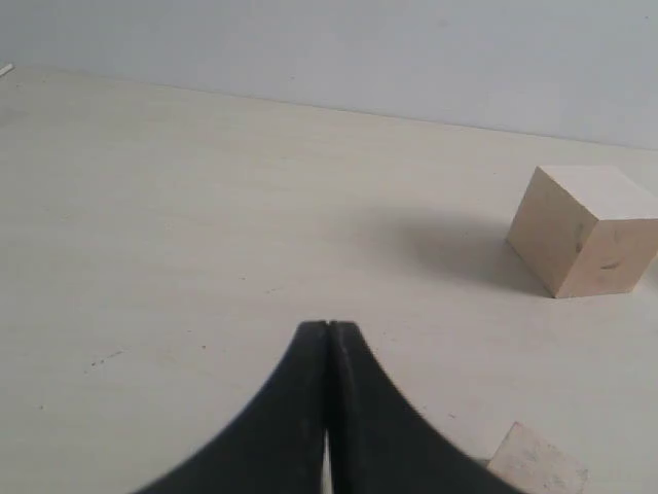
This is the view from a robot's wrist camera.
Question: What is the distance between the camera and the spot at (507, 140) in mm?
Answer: 662

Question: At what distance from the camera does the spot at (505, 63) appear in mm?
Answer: 634

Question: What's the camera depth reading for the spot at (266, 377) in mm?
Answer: 315

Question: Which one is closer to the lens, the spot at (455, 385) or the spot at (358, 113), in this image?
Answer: spot at (455, 385)

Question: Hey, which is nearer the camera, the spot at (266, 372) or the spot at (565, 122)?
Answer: spot at (266, 372)

